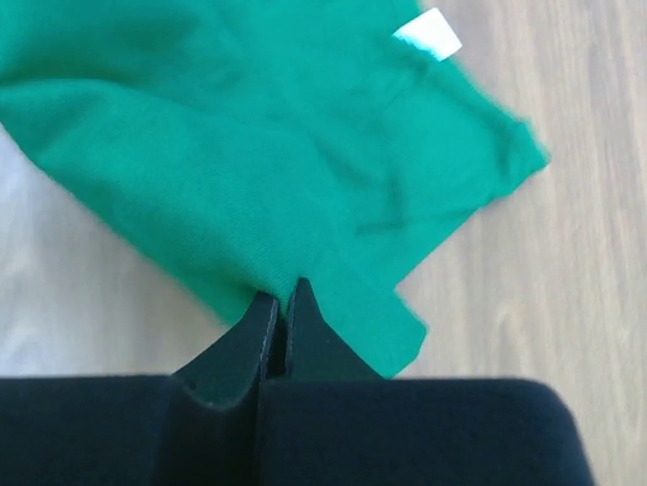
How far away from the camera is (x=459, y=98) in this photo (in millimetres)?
324

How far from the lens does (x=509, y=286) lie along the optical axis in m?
0.330

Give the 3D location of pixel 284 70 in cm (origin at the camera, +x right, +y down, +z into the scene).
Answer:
(-2.3, -10.1, 29.1)

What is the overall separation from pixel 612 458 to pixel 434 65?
0.943ft

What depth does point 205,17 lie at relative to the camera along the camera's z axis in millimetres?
258

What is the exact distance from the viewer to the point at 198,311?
27.3 centimetres

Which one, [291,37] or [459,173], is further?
[459,173]

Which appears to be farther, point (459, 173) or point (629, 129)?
point (629, 129)

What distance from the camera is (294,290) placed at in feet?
0.439

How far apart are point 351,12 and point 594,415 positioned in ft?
1.012

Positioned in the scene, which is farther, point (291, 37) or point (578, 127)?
point (578, 127)

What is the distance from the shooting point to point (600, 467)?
1.127ft

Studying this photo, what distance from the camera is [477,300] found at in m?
0.323

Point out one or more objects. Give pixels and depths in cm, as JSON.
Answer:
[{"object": "shirt", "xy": [240, 107], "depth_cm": 27.2}, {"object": "white label", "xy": [427, 34], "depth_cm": 32.2}]

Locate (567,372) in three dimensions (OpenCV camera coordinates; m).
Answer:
(0.162, 0.085, 0.340)

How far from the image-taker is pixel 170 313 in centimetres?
26.9

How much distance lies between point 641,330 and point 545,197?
0.389 feet

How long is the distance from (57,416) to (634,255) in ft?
1.335
